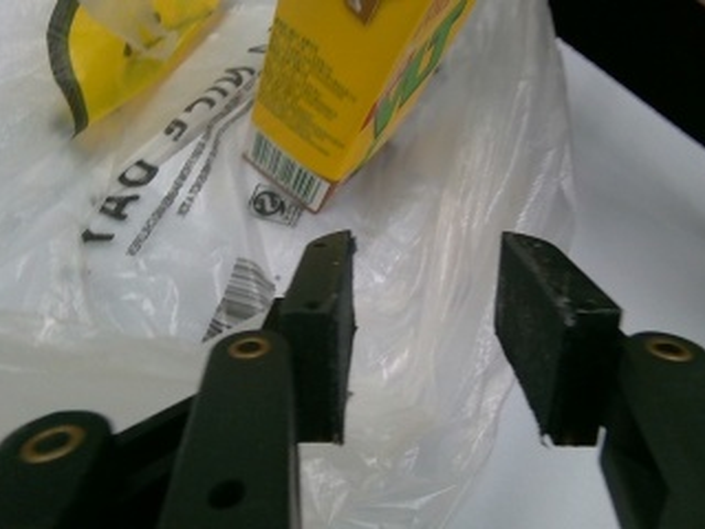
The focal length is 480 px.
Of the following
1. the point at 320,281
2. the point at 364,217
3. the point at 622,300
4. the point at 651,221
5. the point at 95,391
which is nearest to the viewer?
the point at 320,281

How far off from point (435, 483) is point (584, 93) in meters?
0.264

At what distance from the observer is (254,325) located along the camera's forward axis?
0.172 m

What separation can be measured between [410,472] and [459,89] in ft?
0.577

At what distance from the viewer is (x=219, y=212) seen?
0.190 metres

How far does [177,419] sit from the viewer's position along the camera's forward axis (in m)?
0.072

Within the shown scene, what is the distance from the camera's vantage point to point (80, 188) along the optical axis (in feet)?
0.579

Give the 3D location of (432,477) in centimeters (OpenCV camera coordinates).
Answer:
(2.9, 7.7, 17.0)

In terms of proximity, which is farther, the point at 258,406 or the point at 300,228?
the point at 300,228

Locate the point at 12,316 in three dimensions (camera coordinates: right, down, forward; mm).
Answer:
(-105, 16, 153)

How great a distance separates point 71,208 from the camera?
0.173 meters

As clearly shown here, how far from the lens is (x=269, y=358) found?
73mm

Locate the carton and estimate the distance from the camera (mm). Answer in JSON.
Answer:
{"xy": [353, 78], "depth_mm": 145}

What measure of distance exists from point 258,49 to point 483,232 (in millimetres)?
136

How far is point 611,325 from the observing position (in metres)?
0.073

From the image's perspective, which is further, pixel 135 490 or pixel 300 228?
pixel 300 228

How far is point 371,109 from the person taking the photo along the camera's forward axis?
0.151 meters
